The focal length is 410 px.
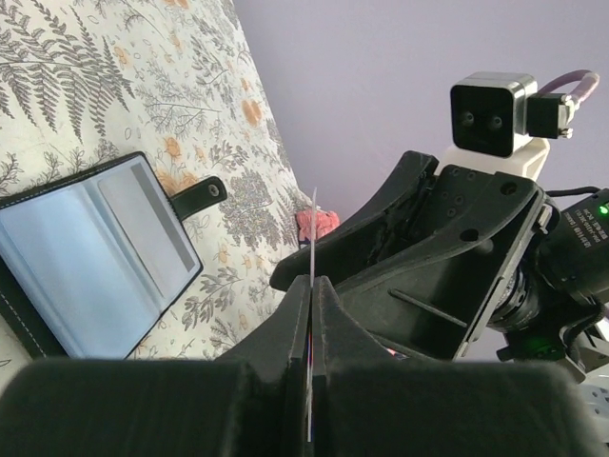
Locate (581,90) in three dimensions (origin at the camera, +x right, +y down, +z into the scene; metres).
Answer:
(0.156, -0.078, 0.224)

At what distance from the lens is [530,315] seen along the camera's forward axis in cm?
27.7

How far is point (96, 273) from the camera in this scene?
0.747ft

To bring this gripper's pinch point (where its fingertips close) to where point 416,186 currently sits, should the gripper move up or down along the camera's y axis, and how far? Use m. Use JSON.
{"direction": "up", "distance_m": 0.044}

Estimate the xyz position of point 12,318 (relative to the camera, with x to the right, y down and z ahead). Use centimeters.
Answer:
(-12.8, 4.0, 18.3)

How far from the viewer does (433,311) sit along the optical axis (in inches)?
7.72

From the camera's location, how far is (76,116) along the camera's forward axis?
0.267 metres

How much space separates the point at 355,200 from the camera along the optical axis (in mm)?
718

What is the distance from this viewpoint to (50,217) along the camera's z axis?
0.695 ft

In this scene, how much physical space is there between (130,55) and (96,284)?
0.710 feet

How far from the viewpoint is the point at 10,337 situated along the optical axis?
184mm

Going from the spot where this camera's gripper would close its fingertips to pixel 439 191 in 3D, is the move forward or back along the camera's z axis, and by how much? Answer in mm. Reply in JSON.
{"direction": "forward", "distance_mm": 83}

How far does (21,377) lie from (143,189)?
273mm

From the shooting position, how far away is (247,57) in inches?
26.02

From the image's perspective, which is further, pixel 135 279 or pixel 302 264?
pixel 135 279

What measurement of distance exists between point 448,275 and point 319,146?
544 mm

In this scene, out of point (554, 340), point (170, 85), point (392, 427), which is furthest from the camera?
point (170, 85)

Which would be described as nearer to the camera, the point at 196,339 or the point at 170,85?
the point at 196,339

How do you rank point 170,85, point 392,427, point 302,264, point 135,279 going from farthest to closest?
point 170,85
point 135,279
point 302,264
point 392,427

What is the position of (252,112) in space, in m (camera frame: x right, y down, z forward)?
(-0.074, -0.166, 0.593)

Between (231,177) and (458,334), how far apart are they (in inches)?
12.63

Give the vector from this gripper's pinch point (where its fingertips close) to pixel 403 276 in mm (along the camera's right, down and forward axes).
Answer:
(42, 2, 36)

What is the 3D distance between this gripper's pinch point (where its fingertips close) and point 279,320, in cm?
5.0

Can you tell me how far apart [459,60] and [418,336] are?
577 mm

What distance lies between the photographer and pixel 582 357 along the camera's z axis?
11.68 inches

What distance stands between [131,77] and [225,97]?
185 millimetres

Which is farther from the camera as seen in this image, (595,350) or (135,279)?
(595,350)
